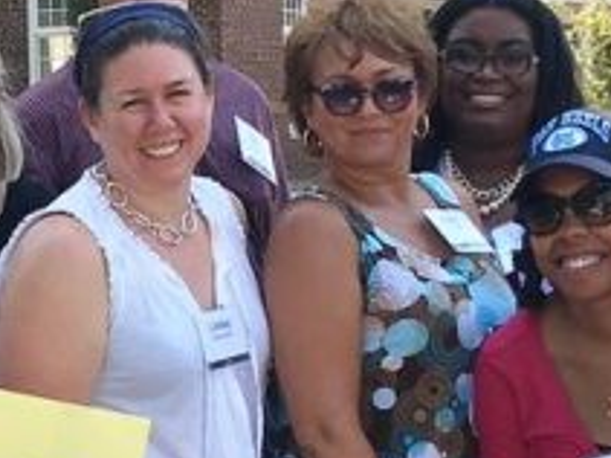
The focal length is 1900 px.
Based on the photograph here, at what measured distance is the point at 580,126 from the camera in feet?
11.7

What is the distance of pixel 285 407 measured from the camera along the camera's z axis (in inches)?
142

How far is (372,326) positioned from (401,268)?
0.41ft

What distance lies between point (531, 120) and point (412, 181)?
558 mm

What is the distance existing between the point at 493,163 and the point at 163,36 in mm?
1112

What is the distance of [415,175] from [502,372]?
62 centimetres

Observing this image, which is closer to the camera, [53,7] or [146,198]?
[146,198]

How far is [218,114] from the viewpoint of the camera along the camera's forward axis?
14.5ft

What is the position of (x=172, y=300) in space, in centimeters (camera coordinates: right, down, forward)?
(-24, 13, 337)

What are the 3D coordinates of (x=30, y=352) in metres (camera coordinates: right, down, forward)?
(-0.47, 0.21, 3.23)

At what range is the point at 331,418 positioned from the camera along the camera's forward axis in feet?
11.3

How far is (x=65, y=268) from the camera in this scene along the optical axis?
328cm

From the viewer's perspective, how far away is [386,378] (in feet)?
11.6

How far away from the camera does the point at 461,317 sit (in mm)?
3654

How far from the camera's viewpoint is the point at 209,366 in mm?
3388

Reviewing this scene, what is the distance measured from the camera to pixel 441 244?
3744mm

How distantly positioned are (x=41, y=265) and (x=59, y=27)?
1146 inches

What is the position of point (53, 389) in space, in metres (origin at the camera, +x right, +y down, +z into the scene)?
(-0.43, 0.28, 3.22)

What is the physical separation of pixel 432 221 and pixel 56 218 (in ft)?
2.55
